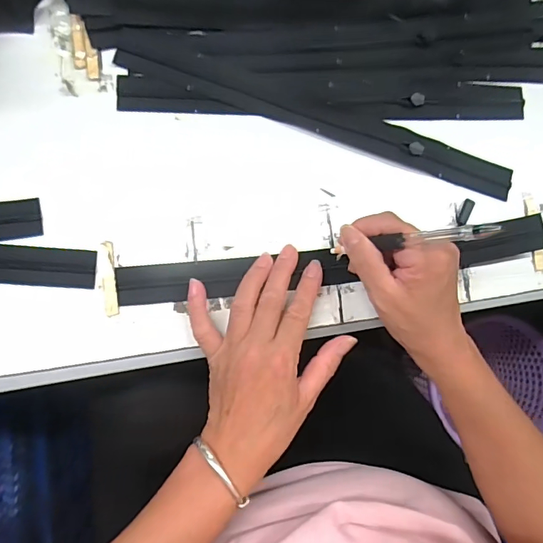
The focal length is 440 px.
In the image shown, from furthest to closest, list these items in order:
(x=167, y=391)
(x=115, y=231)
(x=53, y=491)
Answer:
1. (x=53, y=491)
2. (x=167, y=391)
3. (x=115, y=231)

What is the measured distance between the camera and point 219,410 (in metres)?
0.327

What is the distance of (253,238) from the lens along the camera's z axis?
36.2 centimetres

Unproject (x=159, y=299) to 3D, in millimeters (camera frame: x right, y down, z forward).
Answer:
(-89, 22, 348)

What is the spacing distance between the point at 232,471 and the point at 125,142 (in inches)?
10.50

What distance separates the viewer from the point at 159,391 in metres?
0.535

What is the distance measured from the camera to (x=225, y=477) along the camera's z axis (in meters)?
0.305

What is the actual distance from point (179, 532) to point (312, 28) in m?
0.402

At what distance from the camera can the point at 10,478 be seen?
2.129 ft

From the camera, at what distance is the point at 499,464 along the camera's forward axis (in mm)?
331

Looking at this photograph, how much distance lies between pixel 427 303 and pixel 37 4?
38.4 cm

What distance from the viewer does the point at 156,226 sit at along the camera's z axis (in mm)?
355

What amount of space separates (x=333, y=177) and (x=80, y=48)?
0.231m

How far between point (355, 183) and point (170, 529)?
297 millimetres

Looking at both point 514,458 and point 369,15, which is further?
point 369,15

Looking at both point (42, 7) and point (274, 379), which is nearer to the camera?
point (274, 379)

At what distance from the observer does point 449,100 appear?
38.5 centimetres

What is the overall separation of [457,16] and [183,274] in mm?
319

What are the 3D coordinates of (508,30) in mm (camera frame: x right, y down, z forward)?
(210, -213, 388)

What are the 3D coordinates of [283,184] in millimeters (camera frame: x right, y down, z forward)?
(10, -73, 368)

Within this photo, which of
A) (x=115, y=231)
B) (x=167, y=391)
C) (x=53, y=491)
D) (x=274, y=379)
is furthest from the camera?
(x=53, y=491)

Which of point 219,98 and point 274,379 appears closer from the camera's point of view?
point 274,379

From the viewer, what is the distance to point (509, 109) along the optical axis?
397 millimetres
